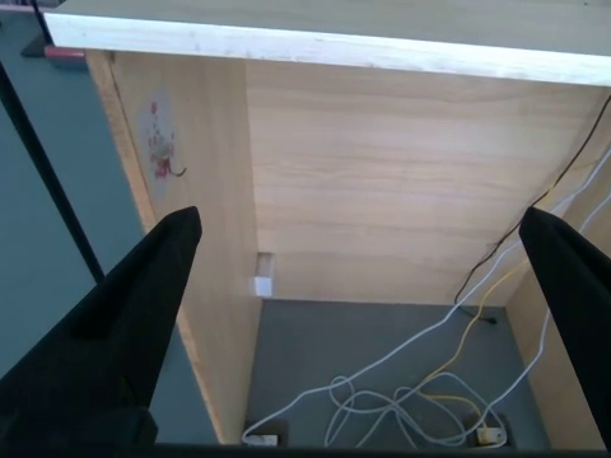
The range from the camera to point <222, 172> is 60.7 cm.
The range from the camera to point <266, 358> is 109.9 cm.
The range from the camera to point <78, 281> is 125.4 cm.
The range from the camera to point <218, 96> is 56.5 cm.
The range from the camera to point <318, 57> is 24.0 cm.
